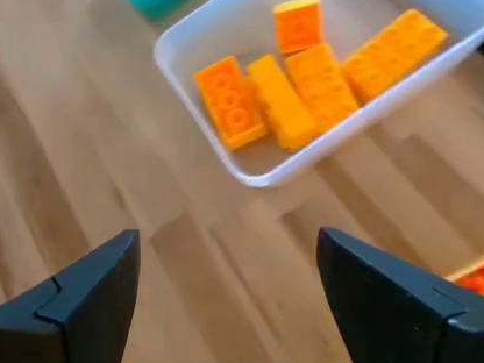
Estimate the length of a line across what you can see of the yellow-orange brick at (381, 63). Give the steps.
Real size: about 6.8 cm
Edge pixels: (352, 87), (432, 23)
Size in pixels = sqrt((432 - 352)^2 + (87 - 23)^2) = 102 px
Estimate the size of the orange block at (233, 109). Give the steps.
Real size: about 6.8 cm
Edge pixels: (213, 65), (249, 142)
Size in pixels = sqrt((249 - 213)^2 + (142 - 65)^2) = 85 px
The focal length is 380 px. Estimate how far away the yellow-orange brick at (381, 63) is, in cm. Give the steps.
Distance = focal length * real size / size in pixels = 380 * 6.8 / 102 = 25.3 cm
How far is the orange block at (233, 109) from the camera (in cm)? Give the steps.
Distance = focal length * real size / size in pixels = 380 * 6.8 / 85 = 30.4 cm
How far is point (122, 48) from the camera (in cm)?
35.2
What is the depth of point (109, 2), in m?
0.371
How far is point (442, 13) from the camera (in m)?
0.273
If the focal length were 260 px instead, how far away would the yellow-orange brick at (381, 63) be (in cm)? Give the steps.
Distance = focal length * real size / size in pixels = 260 * 6.8 / 102 = 17.3 cm
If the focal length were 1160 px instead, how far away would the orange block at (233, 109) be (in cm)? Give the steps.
Distance = focal length * real size / size in pixels = 1160 * 6.8 / 85 = 92.8 cm
